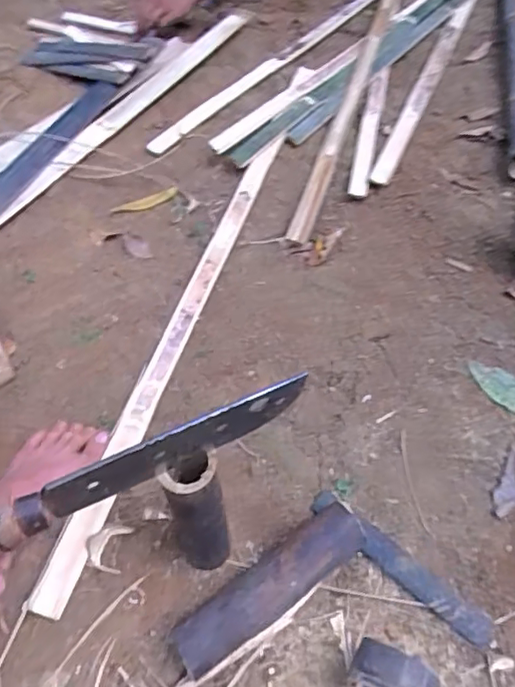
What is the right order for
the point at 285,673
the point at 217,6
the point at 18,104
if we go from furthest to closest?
1. the point at 217,6
2. the point at 18,104
3. the point at 285,673

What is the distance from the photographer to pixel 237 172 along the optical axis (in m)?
0.99

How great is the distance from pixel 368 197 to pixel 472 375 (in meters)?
0.34

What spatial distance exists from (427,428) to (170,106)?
769mm

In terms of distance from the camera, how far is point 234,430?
48.3 cm

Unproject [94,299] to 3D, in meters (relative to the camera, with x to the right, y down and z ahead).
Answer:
(-0.244, -0.066, 0.861)

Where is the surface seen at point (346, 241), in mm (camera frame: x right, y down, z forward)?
(140, -161, 905)

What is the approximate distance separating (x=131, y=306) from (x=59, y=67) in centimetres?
61.5

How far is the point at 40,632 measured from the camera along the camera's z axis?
622 mm

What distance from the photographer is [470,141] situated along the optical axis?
1.02 meters

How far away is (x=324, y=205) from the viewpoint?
94.5 centimetres

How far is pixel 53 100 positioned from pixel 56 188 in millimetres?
262

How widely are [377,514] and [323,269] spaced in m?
0.36

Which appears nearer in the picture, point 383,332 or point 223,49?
point 383,332

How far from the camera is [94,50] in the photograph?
1.12m

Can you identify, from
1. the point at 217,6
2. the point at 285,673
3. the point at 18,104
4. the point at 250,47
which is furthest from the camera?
the point at 217,6

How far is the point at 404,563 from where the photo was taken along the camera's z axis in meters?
0.66

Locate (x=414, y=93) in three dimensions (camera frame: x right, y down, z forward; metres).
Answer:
(0.308, -0.490, 1.107)

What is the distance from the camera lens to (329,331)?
0.81 m

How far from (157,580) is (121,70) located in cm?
90.7

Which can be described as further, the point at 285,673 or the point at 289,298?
the point at 289,298

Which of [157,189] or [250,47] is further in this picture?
[250,47]

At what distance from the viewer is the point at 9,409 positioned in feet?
2.49
